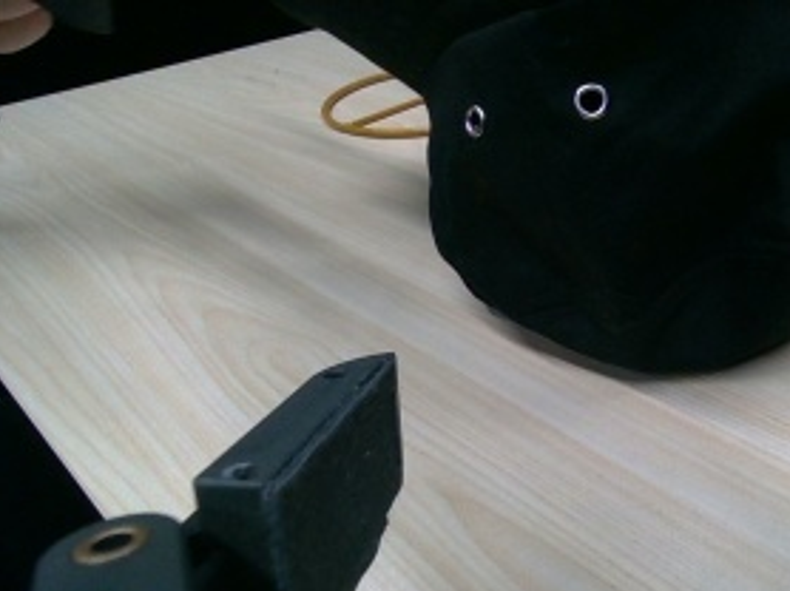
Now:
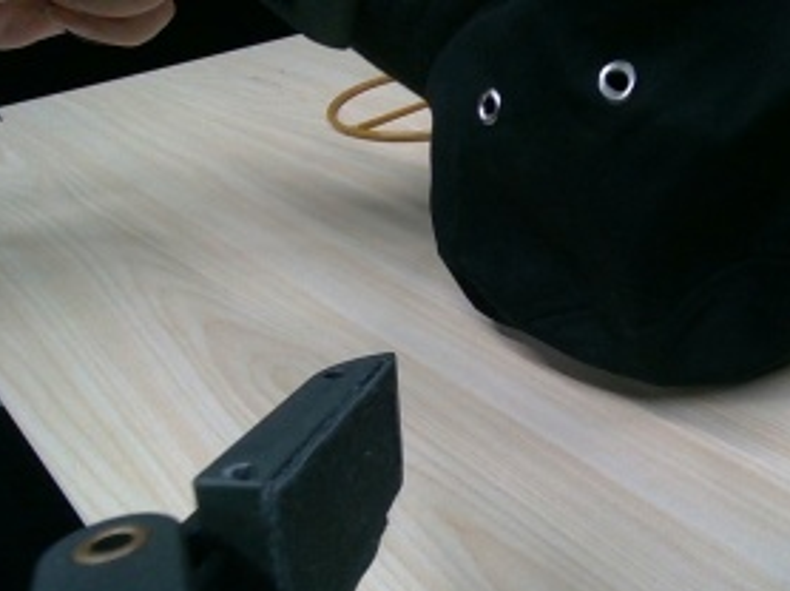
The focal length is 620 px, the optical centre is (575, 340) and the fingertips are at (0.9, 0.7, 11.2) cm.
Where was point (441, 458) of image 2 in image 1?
[434, 435]
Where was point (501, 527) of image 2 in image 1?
[491, 496]
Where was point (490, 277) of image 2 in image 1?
[483, 274]
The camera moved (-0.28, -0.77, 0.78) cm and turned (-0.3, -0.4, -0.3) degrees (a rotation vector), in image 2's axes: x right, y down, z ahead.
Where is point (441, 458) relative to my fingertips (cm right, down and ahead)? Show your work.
In image 1: (434, 435)
Lens distortion: small
Without the rotation = (434, 435) rotated by (0.3, 0.4, 0.3) degrees = (438, 431)
Parallax in y = 431 - 458 = -27 px
Pixels from centre = 431 - 340 = 91 px
Depth = (focal length × move down - pixels from centre × move ahead) / parallax = (620 × (-0.77) - 91 × 0.78) / (-27) = (-477.4 - 70.98) / (-27) = -548.38 / (-27) = 20.3 cm
Right of the camera = (x - centre x) × depth / focal length = (441 - 575) × 20.3 / 620 = -4.4 cm
Down from the camera = (y - centre y) × depth / focal length = (458 - 340) × 20.3 / 620 = 3.9 cm
From the fingertips = (right, down, depth) - fingertips = (-4.4, 3.9, 20.3) - (0.9, 0.7, 11.2) = (-5.3, 3.2, 9.1) cm
If I closed now, would that point be between the fingertips? no
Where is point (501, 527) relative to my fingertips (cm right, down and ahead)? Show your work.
In image 1: (491, 496)
Lens distortion: small
Without the rotation = (491, 496) rotated by (0.3, 0.4, 0.3) degrees = (495, 492)
Parallax in y = 492 - 527 = -35 px
Pixels from centre = 492 - 340 = 152 px
Depth = (focal length × move down - pixels from centre × move ahead) / parallax = (620 × (-0.77) - 152 × 0.78) / (-35) = (-477.4 - 118.56) / (-35) = -595.96 / (-35) = 17.0 cm
Right of the camera = (x - centre x) × depth / focal length = (501 - 575) × 17.0 / 620 = -2.0 cm
Down from the camera = (y - centre y) × depth / focal length = (527 - 340) × 17.0 / 620 = 5.1 cm
From the fingertips = (right, down, depth) - fingertips = (-2.0, 5.1, 17.0) - (0.9, 0.7, 11.2) = (-2.9, 4.4, 5.8) cm
If I closed now, would that point be between the fingertips? no
